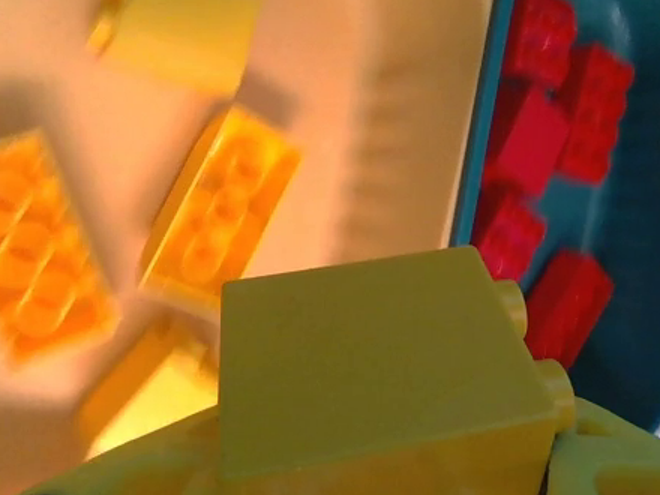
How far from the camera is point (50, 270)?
0.18 m

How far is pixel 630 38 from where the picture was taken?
0.29 m

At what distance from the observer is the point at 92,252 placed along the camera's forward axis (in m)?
0.21

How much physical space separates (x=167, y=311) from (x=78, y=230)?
50 millimetres

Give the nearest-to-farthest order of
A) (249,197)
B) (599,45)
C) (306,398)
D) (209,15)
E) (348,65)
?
(306,398) → (209,15) → (249,197) → (348,65) → (599,45)

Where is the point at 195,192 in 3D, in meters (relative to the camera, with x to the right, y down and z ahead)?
(-0.044, -0.018, 0.198)

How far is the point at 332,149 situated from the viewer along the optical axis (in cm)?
23.8

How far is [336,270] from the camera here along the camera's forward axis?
0.284ft

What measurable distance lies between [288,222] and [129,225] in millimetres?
59

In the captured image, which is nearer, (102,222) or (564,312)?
(102,222)

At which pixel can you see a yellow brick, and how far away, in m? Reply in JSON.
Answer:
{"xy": [381, 411], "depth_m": 0.067}

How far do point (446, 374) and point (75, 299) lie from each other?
15.0cm

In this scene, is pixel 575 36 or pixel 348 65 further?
pixel 575 36

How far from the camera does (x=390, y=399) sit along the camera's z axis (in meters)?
0.07

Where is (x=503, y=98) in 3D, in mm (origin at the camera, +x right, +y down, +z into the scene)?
(76, -65, 246)

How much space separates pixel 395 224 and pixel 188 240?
74mm

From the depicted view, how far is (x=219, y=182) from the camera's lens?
202 mm

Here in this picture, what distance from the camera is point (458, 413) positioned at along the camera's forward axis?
0.07 meters
